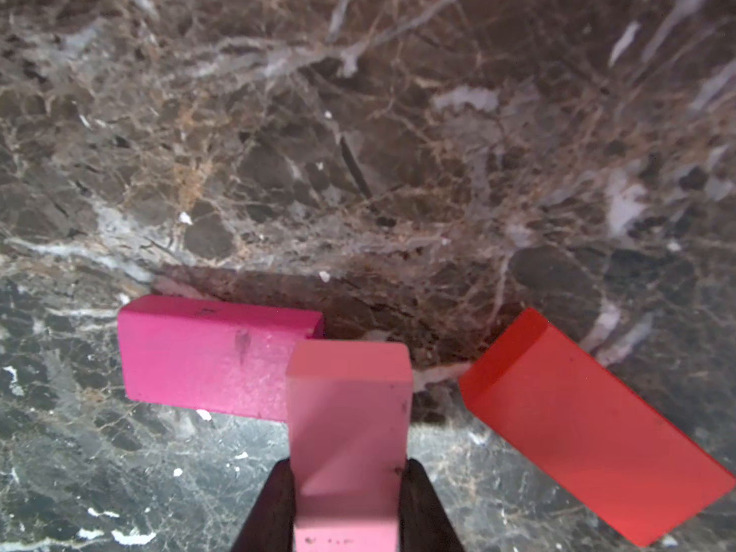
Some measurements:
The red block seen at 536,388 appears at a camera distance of 86 millimetres.
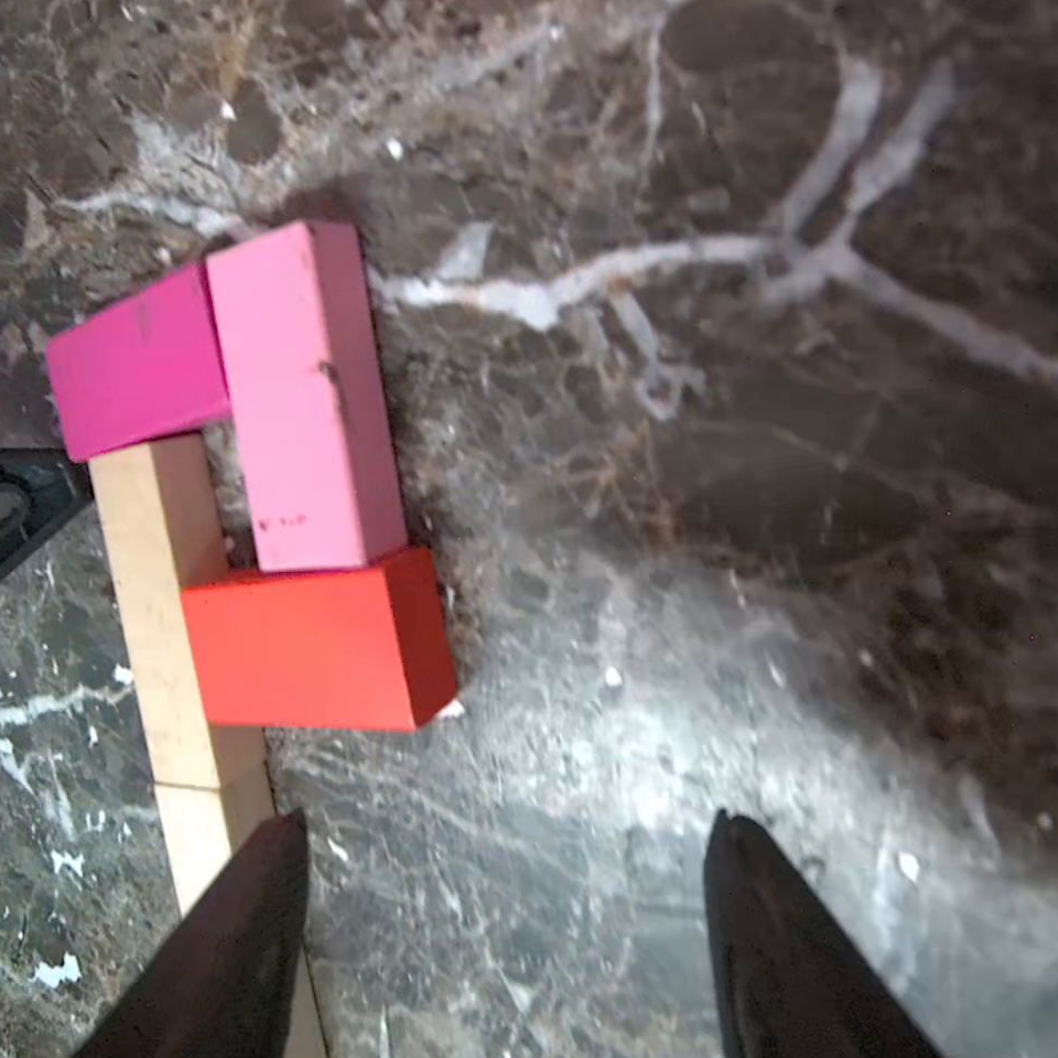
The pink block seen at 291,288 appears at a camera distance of 138 millimetres.
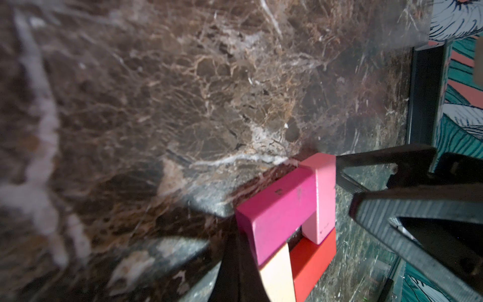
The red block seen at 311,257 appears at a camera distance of 128 millimetres.
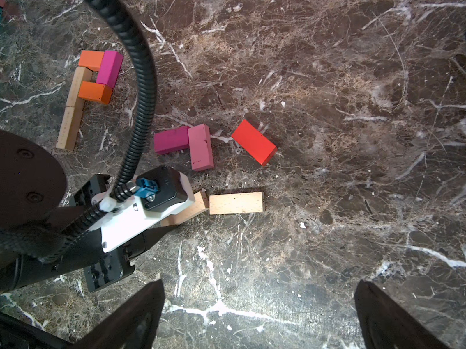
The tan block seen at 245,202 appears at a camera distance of 258 millimetres.
